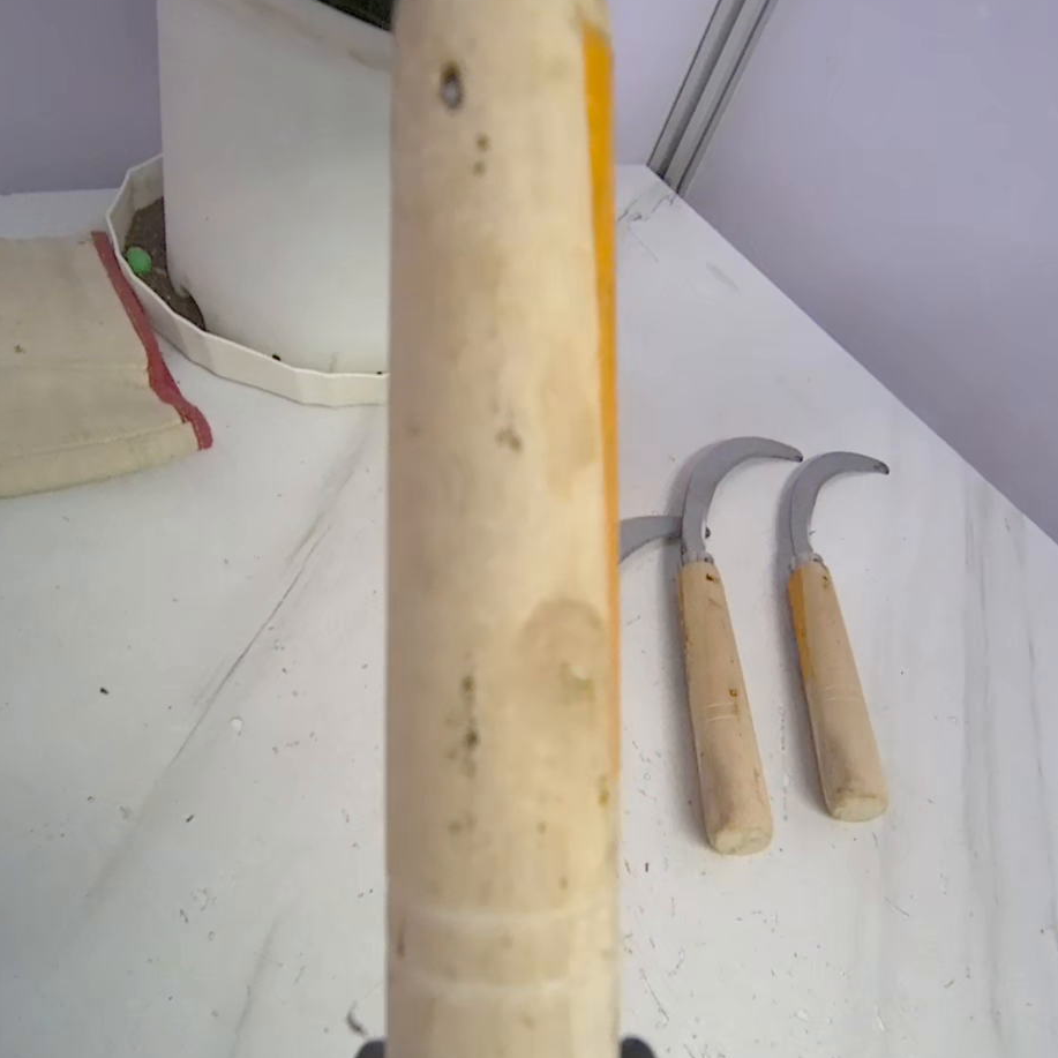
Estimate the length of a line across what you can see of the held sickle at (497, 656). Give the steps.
Real size ≈ 2.1 cm
Opposite edges: (386, 657), (618, 655)
Size in the image = √((618 - 386)² + (657 - 655)²) = 232 px
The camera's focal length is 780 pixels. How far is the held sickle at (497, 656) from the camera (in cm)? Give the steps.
Distance = focal length × real size / size in the image = 780 × 2.1 / 232 = 7.1 cm
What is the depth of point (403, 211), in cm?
7.2
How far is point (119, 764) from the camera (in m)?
0.24
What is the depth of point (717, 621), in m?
0.34
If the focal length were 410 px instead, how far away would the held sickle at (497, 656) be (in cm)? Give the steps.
Distance = focal length × real size / size in the image = 410 × 2.1 / 232 = 3.7 cm
